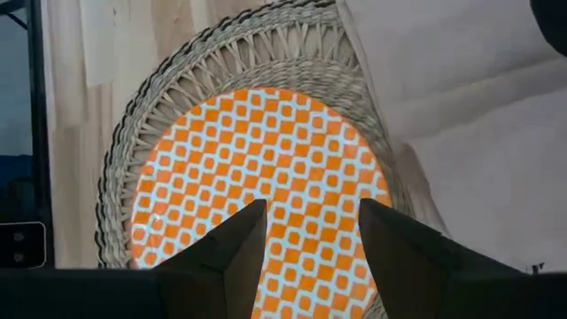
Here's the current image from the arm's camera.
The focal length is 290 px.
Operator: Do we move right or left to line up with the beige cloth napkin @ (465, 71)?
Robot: right
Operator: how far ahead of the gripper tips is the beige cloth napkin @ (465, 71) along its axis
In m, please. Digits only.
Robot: 0.154
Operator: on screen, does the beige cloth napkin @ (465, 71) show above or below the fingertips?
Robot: above
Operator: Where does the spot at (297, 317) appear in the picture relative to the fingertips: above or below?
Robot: below
